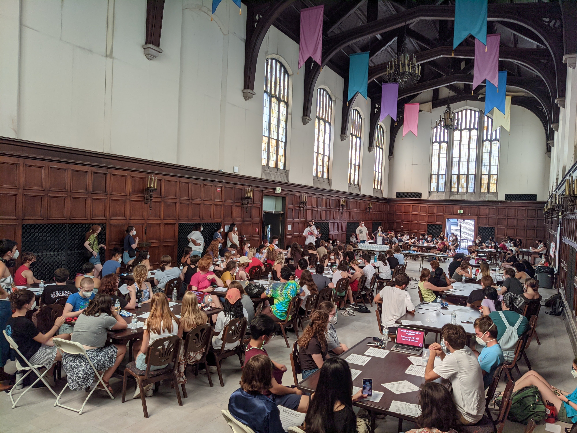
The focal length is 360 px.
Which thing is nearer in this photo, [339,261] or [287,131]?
[339,261]

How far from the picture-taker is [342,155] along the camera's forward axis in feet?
68.2

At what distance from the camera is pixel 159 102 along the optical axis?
10148 millimetres

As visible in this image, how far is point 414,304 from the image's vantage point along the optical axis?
1023 centimetres

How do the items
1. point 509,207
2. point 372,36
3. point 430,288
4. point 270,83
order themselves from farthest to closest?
point 509,207
point 372,36
point 270,83
point 430,288

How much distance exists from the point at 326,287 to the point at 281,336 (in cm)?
143

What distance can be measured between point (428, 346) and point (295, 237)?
10.9 meters

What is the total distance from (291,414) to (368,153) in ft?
73.3

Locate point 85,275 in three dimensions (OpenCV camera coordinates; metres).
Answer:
(-3.55, 1.03, 6.35)

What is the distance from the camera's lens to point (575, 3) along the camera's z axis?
31.5 ft

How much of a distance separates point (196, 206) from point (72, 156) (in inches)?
160

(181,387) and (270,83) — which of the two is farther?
(270,83)

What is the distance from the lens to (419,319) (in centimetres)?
564

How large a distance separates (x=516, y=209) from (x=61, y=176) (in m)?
25.6

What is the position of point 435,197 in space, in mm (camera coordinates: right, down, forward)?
(10656, -1370, 26266)

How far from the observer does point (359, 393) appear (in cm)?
313

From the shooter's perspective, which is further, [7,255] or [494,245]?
[494,245]

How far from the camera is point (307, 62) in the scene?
1652cm

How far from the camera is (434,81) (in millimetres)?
21094

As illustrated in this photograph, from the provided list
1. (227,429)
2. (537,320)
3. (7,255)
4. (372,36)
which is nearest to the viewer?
(227,429)

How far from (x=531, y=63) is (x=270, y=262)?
553 inches

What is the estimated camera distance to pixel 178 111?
1080 centimetres

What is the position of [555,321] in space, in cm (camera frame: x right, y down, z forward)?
(663, 261, 903)
